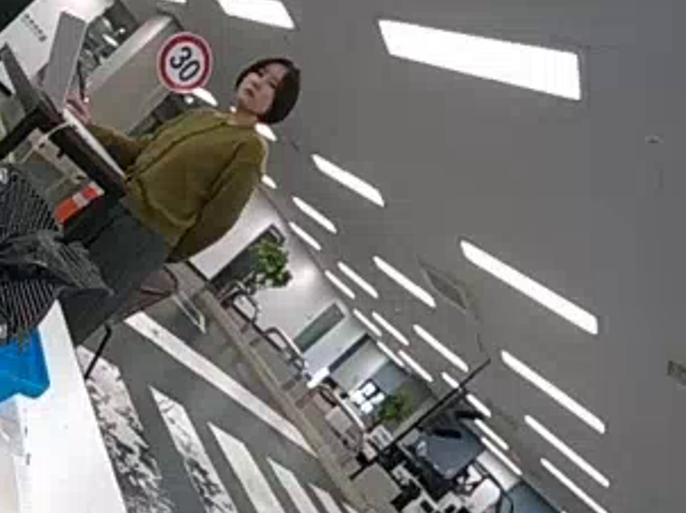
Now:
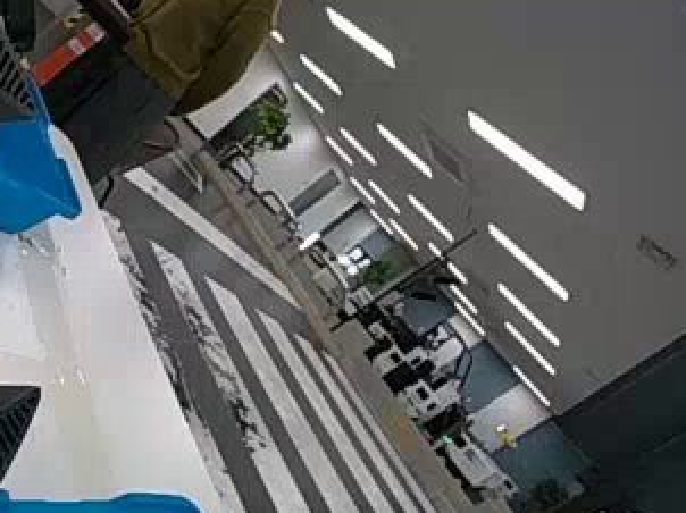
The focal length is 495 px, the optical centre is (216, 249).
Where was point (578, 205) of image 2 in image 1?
[591, 329]
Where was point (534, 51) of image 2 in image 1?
[515, 184]
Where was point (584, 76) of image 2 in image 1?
[568, 204]
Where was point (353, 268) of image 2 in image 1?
[367, 405]
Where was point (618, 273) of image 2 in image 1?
[654, 400]
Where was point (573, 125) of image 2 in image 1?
[568, 251]
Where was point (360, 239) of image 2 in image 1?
[370, 373]
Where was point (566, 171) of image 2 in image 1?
[572, 295]
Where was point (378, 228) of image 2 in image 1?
[388, 360]
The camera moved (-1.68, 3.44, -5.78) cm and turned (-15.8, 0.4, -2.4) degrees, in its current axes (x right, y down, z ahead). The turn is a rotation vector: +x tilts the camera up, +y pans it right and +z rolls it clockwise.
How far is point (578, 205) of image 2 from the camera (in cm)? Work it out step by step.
In image 1: (591, 329)
Lens distortion: small
Without the rotation = (591, 329) rotated by (15.8, -0.4, 2.4) degrees = (581, 207)
Disparity in x = 581 - 578 = 3 px, too small to triangulate
Depth ≈ 388.4 cm
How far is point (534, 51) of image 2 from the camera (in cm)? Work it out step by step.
In image 1: (515, 184)
Lens distortion: small
Without the rotation = (515, 184) rotated by (15.8, -0.4, 2.4) degrees = (538, 51)
Disparity in x = 538 - 534 = 4 px, too small to triangulate
Depth ≈ 313.2 cm
